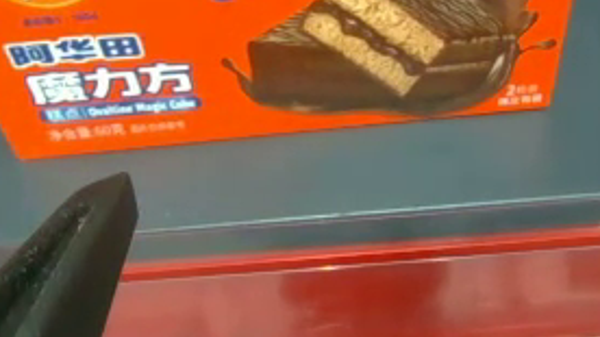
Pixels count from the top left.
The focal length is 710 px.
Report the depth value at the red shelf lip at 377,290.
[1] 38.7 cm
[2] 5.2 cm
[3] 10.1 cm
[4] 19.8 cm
4
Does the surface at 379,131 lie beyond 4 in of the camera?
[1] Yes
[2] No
1
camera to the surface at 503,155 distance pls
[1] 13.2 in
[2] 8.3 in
2
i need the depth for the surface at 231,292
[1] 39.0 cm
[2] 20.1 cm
2
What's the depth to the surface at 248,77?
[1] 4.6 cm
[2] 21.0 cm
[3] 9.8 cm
2
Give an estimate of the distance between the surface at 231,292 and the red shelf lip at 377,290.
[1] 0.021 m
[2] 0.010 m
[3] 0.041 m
3
